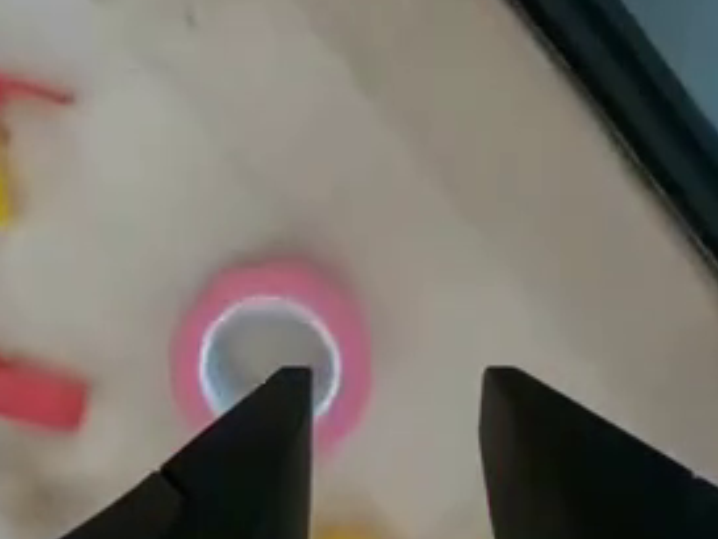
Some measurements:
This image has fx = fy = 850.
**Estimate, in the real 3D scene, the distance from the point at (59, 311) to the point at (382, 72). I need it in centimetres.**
around 13.0 centimetres

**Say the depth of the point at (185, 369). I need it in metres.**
around 0.266 metres

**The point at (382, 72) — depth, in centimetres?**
around 26.7 centimetres

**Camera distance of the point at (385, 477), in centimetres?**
around 29.0 centimetres

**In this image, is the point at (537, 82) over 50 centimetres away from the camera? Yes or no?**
no

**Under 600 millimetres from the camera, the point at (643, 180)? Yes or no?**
yes

